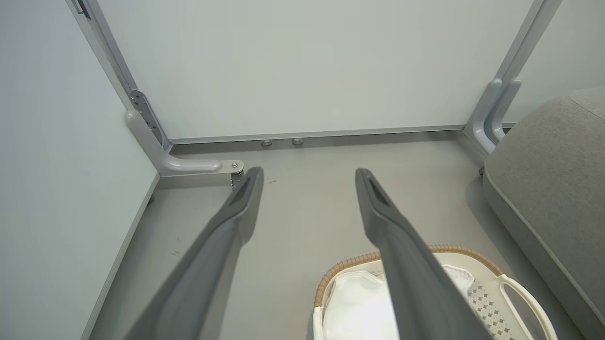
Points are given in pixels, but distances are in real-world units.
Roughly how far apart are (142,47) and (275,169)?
0.432 m

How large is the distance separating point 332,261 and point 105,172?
0.470 metres

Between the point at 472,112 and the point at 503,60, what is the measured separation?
161mm

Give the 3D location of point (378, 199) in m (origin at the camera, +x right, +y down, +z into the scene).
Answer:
(0.028, 0.014, 0.085)

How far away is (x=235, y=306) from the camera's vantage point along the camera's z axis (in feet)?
1.429

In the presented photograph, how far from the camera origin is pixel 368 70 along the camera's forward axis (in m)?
0.571

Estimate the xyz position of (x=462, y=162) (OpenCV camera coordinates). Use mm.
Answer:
(502, 0, 712)

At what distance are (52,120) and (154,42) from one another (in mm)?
272

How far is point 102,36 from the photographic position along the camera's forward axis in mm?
448

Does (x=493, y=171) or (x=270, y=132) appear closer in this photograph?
(x=493, y=171)

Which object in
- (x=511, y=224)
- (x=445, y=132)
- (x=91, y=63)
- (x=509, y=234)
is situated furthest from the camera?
(x=445, y=132)

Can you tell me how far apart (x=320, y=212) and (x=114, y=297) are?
0.472 m

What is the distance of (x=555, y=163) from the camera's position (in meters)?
0.374

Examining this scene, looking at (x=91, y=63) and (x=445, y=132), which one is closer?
(x=91, y=63)

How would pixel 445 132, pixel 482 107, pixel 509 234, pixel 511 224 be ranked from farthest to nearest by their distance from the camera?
pixel 445 132 → pixel 482 107 → pixel 509 234 → pixel 511 224

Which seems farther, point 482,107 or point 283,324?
point 482,107

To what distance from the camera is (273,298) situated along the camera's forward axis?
44.6 cm

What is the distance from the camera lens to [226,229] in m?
0.077

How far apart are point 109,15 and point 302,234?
2.007 feet

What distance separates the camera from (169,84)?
547mm

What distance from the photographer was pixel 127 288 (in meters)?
0.455

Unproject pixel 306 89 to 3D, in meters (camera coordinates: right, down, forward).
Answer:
(0.012, -0.189, 0.592)

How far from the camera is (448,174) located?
674mm
